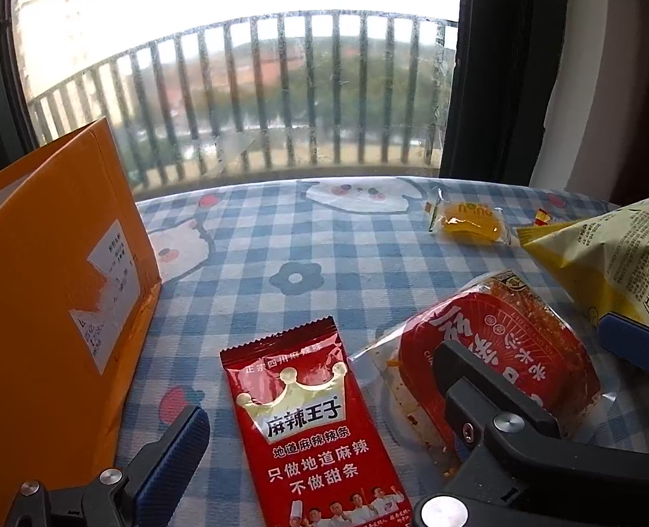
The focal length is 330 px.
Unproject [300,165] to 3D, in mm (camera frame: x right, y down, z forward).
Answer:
(-144, -604, 1942)

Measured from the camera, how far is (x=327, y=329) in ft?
0.51

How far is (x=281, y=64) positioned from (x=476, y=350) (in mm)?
1809

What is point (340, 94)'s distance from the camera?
1.63 metres

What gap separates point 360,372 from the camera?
0.15m

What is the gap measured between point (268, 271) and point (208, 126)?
1.85 m

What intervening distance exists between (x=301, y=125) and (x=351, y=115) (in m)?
0.29

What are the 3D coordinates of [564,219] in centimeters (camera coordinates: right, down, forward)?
(23.0, -5.4, 25.4)

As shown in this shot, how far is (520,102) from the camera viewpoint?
0.34 metres

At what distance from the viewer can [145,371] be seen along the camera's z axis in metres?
0.15

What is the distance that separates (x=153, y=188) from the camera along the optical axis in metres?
1.93

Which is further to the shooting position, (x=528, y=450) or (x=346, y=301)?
(x=346, y=301)

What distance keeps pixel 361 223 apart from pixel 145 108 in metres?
1.97

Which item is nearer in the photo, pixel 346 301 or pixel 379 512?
pixel 379 512

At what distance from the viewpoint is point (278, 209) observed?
0.848 ft

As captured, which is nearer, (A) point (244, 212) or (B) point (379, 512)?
(B) point (379, 512)

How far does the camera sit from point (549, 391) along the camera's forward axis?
4.00 inches

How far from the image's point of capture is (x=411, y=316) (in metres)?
0.17

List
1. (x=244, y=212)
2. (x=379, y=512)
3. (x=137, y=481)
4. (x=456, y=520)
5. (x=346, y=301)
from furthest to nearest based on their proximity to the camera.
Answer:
(x=244, y=212) → (x=346, y=301) → (x=379, y=512) → (x=137, y=481) → (x=456, y=520)

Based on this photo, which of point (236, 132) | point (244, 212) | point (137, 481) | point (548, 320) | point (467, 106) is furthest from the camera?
point (236, 132)

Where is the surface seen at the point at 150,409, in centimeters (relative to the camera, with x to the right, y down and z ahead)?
(-8.6, 6.7, 13.1)

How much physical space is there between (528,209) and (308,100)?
5.477 ft

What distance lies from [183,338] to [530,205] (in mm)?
308
